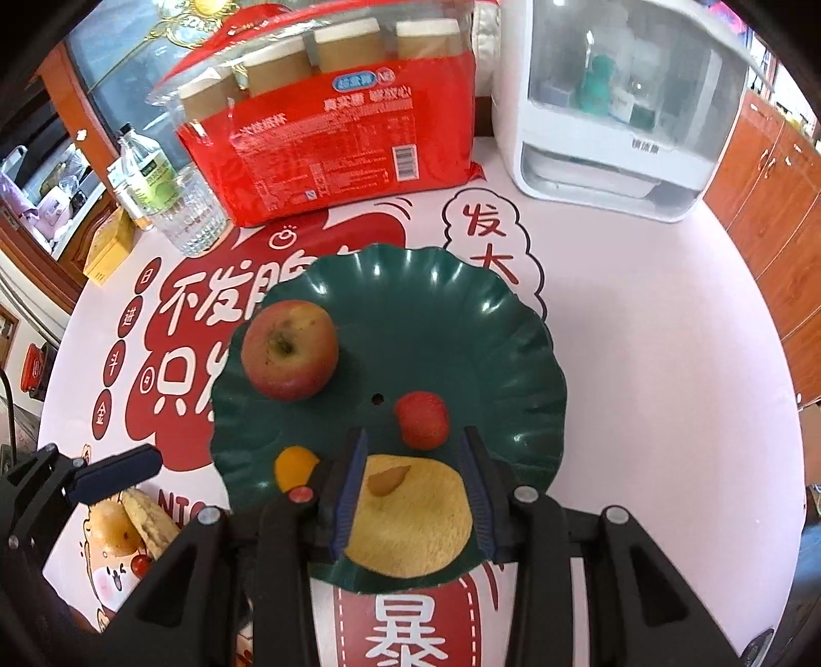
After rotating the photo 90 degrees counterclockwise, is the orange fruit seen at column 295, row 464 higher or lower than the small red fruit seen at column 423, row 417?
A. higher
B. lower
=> B.
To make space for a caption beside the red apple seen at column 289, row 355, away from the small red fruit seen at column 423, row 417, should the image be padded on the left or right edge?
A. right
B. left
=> B.
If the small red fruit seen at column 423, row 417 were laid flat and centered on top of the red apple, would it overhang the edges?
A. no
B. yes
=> A.
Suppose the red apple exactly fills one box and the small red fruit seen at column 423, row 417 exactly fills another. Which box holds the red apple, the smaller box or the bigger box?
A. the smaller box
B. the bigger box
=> B.
